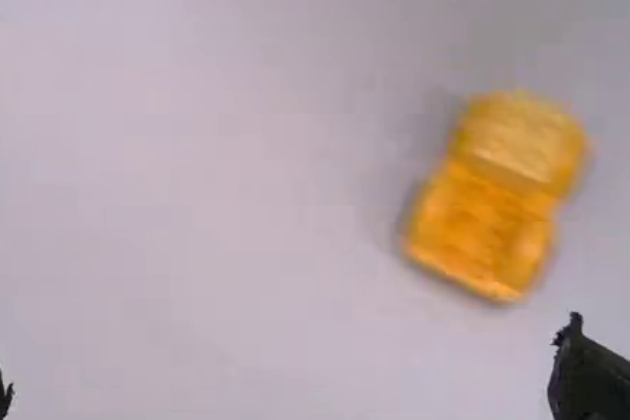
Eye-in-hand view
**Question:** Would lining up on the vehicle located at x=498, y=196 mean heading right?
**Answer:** yes

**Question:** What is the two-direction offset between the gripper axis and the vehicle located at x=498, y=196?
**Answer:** 10.0 centimetres right and 5.1 centimetres down

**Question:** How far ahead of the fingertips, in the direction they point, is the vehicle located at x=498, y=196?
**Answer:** approx. 15.0 centimetres

